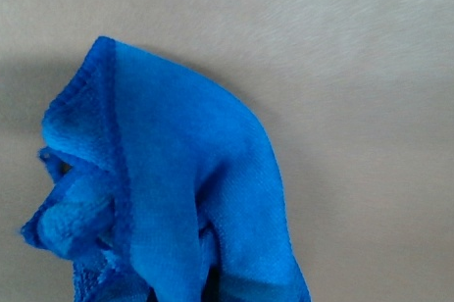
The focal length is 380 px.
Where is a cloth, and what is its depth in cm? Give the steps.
Pixel: (171, 190)
Endpoints: (61, 257), (269, 145)
Apparent size = √((269 - 61)² + (257 - 145)²) = 236 px
True size ≈ 9.1 cm
Distance = focal length · true size / apparent size = 380 · 9.1 / 236 = 14.7 cm
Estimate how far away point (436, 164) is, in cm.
17.2
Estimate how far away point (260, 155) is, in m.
0.151
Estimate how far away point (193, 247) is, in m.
0.133
